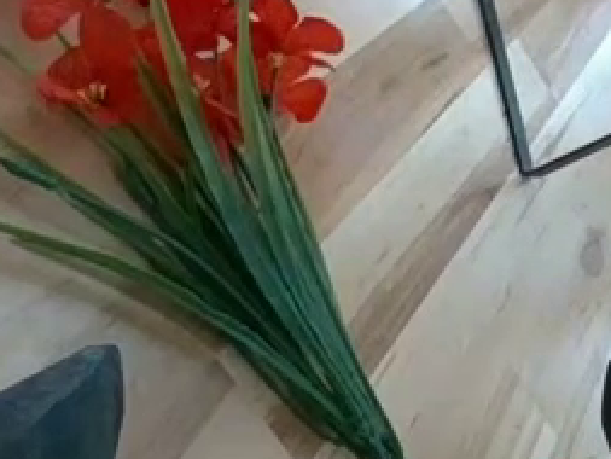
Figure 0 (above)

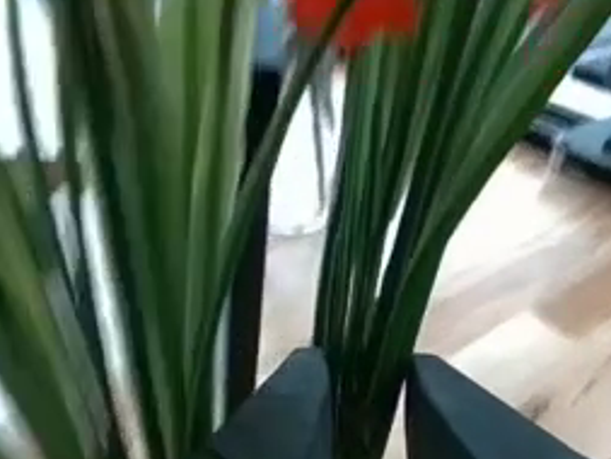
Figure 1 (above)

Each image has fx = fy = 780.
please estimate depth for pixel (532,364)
approx. 416 mm

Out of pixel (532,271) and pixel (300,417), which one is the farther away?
pixel (532,271)

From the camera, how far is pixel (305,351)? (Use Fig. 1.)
approx. 105 mm

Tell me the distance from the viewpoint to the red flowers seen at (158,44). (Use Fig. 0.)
approx. 194 mm

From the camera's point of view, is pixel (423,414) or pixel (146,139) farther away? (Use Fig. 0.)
pixel (423,414)

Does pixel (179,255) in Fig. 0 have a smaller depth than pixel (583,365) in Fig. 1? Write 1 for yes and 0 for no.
1

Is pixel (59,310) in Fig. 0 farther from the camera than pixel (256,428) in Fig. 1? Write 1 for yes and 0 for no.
1

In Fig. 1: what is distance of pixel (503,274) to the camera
approx. 491 mm

